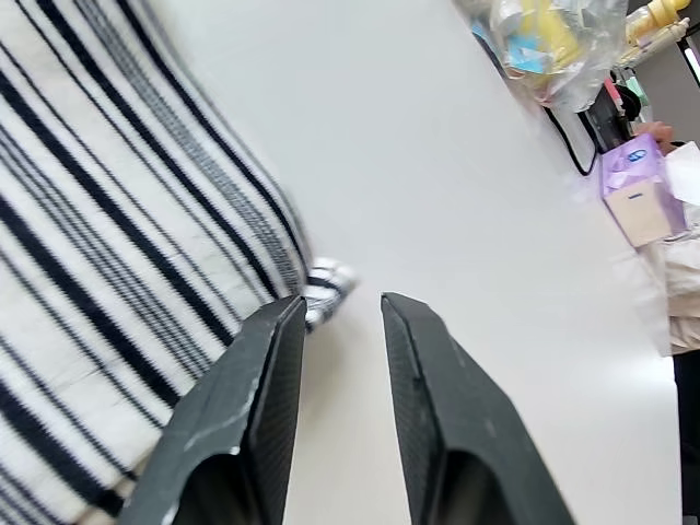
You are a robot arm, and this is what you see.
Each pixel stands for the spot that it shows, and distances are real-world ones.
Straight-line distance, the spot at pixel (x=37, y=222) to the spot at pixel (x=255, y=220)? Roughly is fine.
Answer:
It comes to 6 cm.
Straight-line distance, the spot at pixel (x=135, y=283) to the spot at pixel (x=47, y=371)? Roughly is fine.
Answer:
It comes to 3 cm.
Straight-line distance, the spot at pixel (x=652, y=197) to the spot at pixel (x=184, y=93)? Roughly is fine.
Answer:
It comes to 57 cm.
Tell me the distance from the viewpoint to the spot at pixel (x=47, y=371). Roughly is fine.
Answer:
Estimated at 7 cm.
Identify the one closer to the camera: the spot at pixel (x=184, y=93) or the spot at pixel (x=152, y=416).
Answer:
The spot at pixel (x=152, y=416) is in front.
